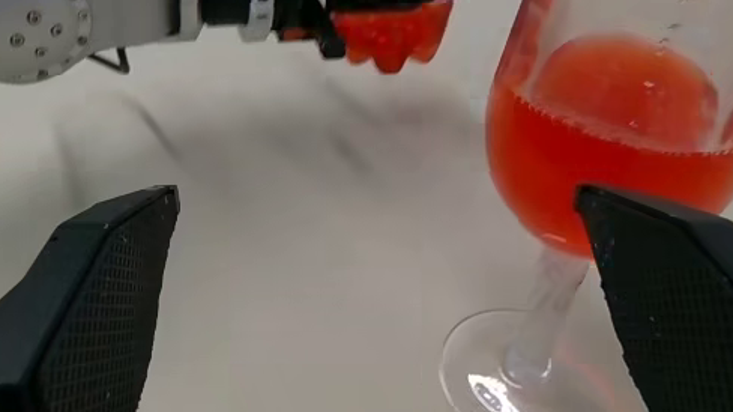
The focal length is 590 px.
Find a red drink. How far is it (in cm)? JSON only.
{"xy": [604, 163], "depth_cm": 15.2}
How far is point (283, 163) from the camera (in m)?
0.357
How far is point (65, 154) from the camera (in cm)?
36.1
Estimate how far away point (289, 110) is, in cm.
40.2
